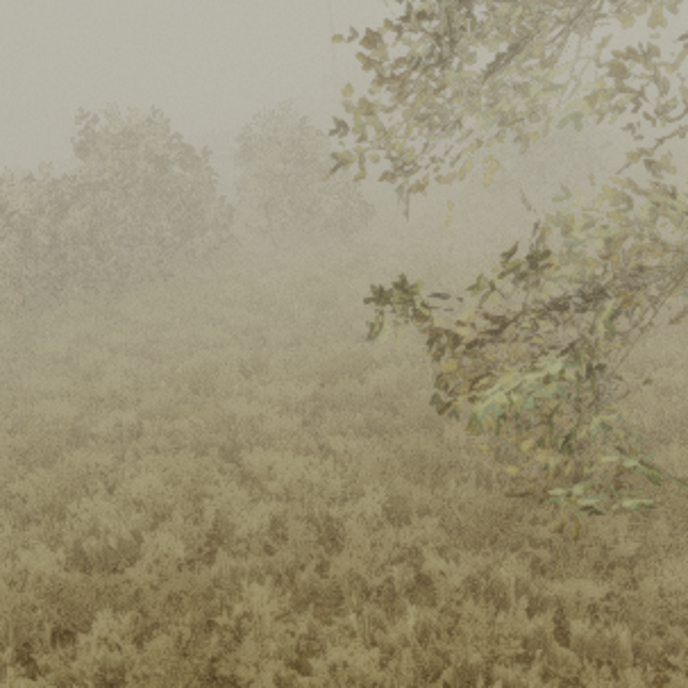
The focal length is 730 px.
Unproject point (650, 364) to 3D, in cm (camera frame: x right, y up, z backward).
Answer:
(338, -33, -914)

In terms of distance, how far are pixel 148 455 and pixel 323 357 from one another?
3340mm

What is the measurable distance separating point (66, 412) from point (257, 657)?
491 cm

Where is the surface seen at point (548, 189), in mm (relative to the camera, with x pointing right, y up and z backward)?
(4874, 3653, -20524)

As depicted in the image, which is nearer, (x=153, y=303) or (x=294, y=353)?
(x=294, y=353)

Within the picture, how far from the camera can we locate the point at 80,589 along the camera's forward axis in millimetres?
5096

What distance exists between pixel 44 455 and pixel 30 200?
297 inches

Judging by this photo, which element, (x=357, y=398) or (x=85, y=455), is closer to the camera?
(x=85, y=455)

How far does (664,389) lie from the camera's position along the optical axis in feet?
29.5

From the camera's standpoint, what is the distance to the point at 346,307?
12.5 metres

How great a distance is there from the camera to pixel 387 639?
4951 millimetres

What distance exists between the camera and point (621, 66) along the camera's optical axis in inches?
269

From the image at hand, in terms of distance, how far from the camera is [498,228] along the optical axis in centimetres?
1698

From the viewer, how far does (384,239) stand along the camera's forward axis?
1686 cm

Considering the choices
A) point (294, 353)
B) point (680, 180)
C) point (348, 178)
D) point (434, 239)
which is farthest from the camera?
point (680, 180)

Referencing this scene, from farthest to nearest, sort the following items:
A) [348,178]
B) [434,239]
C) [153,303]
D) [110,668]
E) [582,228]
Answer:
[348,178]
[434,239]
[153,303]
[582,228]
[110,668]

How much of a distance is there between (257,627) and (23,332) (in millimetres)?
9531

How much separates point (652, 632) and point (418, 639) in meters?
1.61

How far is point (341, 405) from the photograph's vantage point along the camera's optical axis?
865 cm

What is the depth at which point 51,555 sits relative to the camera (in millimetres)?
5550

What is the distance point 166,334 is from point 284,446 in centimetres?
517

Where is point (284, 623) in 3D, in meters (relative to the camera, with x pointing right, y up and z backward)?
(-0.47, -2.23, -5.54)

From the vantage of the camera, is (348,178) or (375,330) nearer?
(375,330)
